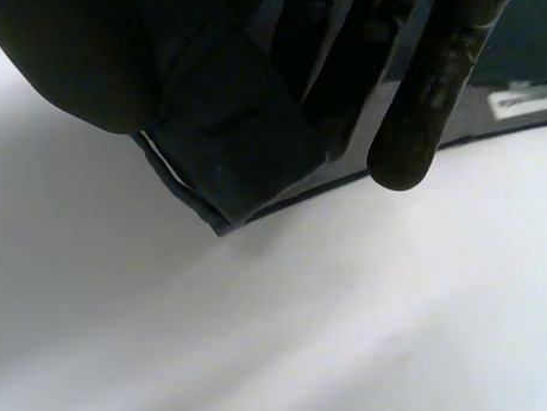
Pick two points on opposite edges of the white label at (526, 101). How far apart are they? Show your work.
Actual size ≈ 2.0 cm
Opposite edges: (522, 82), (529, 114)
Apparent size = sqrt((529 - 522)^2 + (114 - 82)^2) = 33 px
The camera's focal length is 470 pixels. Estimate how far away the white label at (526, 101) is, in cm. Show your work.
Depth = focal length * actual size / apparent size = 470 * 2.0 / 33 = 28.5 cm
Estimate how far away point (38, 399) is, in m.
0.15
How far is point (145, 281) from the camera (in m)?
0.17
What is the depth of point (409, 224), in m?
0.23
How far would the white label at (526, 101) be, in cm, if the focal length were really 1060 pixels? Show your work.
Depth = focal length * actual size / apparent size = 1060 * 2.0 / 33 = 64.2 cm
